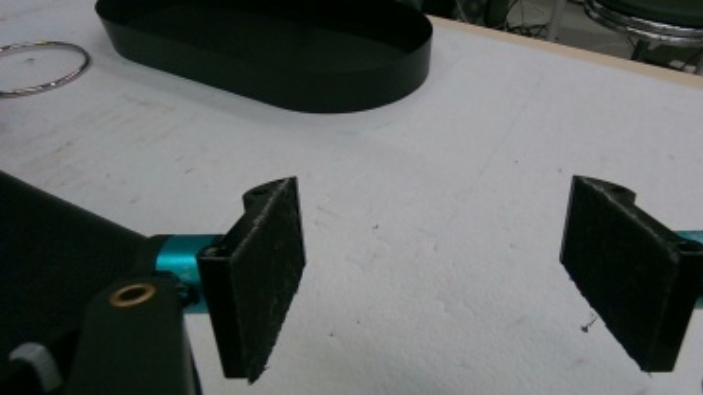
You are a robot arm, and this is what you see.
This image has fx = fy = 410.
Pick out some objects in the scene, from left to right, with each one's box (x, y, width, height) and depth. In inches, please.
1. black oval tray: [96, 0, 337, 113], 13.6 in
2. metal ring: [110, 283, 47, 25], 3.1 in

